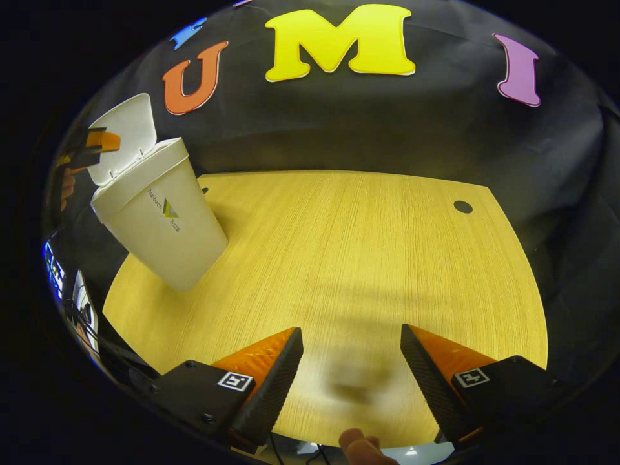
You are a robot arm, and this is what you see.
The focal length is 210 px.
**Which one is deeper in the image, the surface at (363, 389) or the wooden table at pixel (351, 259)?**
The wooden table at pixel (351, 259)

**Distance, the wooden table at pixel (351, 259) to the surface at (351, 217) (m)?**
0.125 m

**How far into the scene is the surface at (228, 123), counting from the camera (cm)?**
52.2 cm

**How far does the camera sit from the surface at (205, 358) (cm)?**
26.6 cm

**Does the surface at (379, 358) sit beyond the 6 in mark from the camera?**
Yes

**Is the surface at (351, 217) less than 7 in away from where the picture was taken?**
No

